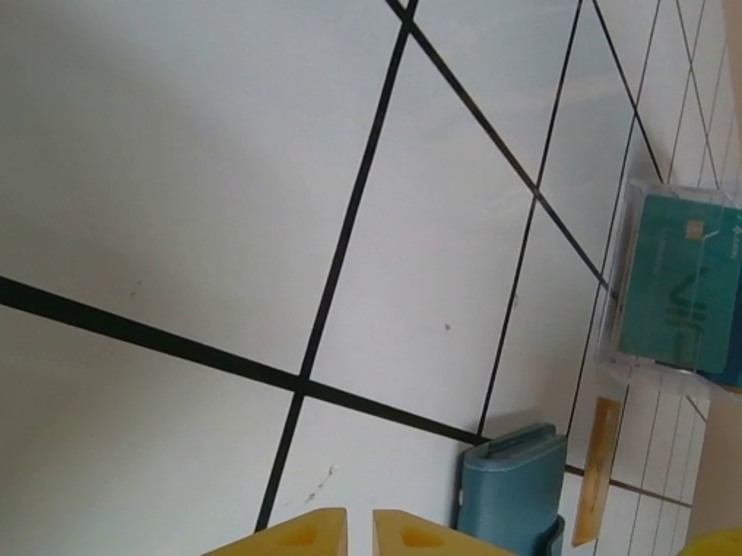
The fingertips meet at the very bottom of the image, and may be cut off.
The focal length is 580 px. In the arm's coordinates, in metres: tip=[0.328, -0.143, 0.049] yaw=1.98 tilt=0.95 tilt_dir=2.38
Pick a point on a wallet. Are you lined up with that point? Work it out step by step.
Wallet: pixel (511, 475)
Going straight down, the gripper lands at: (205, 475)
Error right in the image: about 0.122 m
Error up in the image: about -0.035 m
Image right, in the arm's axes = (cos(yaw), sin(yaw)) = (cos(1.98), sin(1.98)) = (-0.398, 0.917)
Image up, in the arm's axes = (-sin(yaw), cos(yaw)) = (-0.917, -0.398)
Move = error right * image right + error up * image up = 0.122 * (-0.398, 0.917) + (-0.035) * (-0.917, -0.398) = (-0.016, 0.126) m
New position = tip + move = (0.328, -0.143) + (-0.016, 0.126) = (0.312, -0.017) m
Distance to move = sqrt((-0.016)^2 + 0.126^2) = 0.127 m
Lined up (within 0.02 m)? 0.127 >= 0.02, so no
